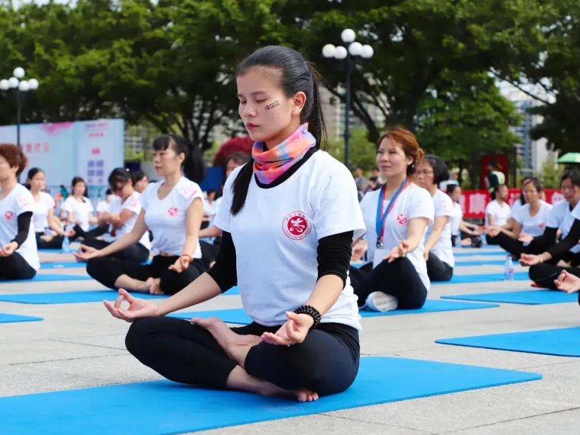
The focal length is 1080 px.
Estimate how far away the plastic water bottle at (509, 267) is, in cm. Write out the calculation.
Edges: (510, 255), (509, 280)
Actual size ≈ 27.5 cm
Size in the image = sqrt((510 - 509)^2 + (280 - 255)^2) = 25 px
Distance from the camera = focal length * actual size / size in the image = 1080 * 27.5 / 25 = 1188.0 cm
